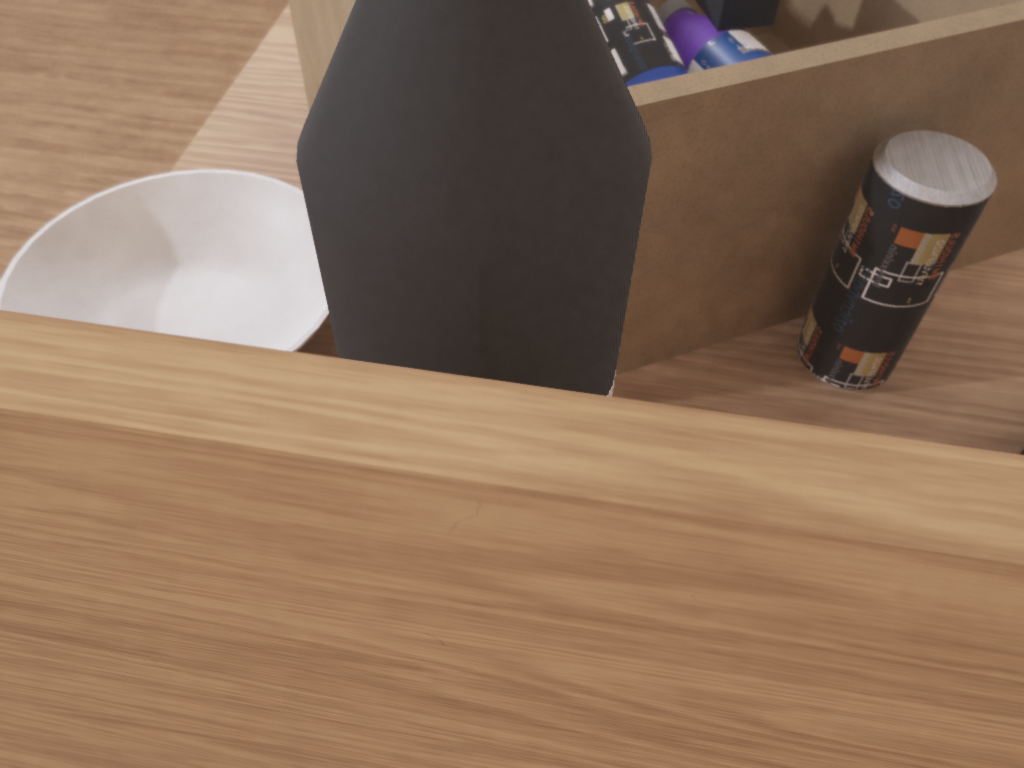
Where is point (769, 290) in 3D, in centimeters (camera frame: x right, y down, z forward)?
(14.2, -5.1, 46.5)

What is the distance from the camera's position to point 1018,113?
1.424 ft

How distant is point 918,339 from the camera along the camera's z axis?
0.489 metres

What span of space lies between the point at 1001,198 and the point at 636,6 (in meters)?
0.239

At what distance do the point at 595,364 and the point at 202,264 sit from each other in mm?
357

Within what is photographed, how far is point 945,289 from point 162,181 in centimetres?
47.9

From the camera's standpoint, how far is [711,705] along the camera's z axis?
180 millimetres

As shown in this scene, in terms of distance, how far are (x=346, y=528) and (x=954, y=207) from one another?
0.322m

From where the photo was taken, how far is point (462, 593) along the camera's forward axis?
159 millimetres

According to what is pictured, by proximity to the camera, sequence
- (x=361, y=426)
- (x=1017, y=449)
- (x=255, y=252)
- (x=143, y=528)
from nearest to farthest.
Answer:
1. (x=361, y=426)
2. (x=143, y=528)
3. (x=1017, y=449)
4. (x=255, y=252)

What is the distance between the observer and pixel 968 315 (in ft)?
1.647

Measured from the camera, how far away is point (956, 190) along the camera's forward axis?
1.185ft

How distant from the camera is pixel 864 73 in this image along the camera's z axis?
1.213 ft

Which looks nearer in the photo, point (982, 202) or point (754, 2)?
point (982, 202)

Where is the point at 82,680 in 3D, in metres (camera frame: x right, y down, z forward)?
(-0.125, 0.086, 0.247)

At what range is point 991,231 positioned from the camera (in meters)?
0.511

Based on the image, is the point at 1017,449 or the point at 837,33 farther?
the point at 837,33
